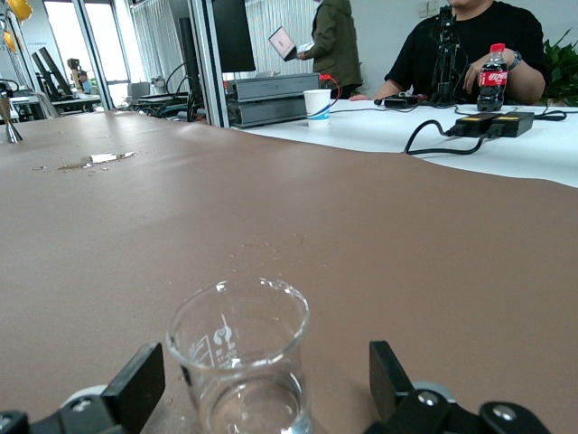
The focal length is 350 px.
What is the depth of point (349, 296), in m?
0.222
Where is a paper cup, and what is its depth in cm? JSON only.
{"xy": [318, 99], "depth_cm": 83.1}
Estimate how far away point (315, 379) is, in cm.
16.6
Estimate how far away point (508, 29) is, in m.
1.125
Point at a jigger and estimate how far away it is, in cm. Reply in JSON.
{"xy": [13, 136], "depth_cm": 96.3}
